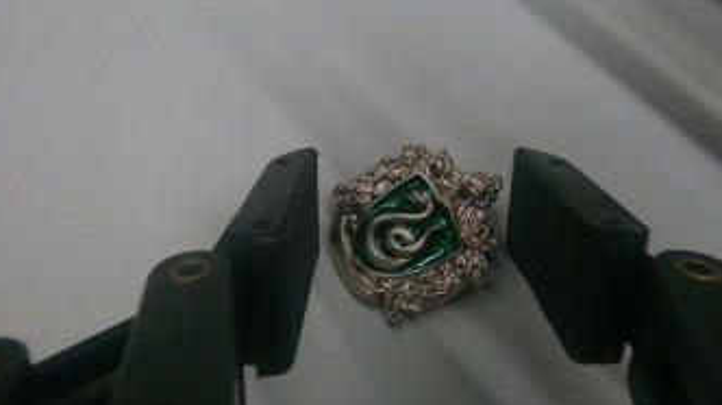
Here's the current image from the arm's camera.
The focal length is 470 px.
width (the green crest badge): 0.039 m
camera-to-green crest badge distance: 0.100 m
